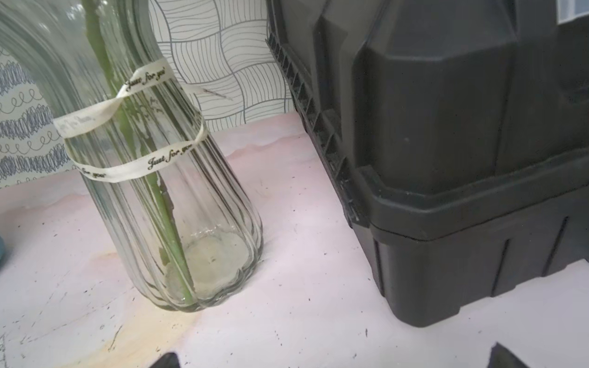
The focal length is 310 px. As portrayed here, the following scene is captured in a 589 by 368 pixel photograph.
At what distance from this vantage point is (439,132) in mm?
111

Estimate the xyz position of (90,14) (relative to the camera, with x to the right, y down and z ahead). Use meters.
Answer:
(-0.089, -0.070, 0.152)

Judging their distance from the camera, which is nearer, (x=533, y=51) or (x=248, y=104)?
(x=533, y=51)

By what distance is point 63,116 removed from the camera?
0.17 meters

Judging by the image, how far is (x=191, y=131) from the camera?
0.20 meters

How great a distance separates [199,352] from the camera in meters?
0.22

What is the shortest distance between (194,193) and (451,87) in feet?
0.53

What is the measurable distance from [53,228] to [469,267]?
1.402ft

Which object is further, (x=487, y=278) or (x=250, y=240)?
(x=250, y=240)

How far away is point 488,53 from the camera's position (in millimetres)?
98

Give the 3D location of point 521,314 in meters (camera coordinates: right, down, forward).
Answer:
(0.147, 0.079, 0.185)

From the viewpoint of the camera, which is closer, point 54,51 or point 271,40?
point 54,51

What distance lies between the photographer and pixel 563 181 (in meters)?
0.12

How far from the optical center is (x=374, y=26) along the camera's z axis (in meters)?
0.12

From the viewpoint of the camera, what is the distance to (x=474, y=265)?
163mm

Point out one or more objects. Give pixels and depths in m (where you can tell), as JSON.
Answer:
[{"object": "glass vase", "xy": [159, 187]}, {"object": "cream ribbon", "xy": [129, 168], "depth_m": 0.184}]

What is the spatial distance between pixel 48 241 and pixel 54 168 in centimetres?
21.1

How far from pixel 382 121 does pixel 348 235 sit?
16.6 cm
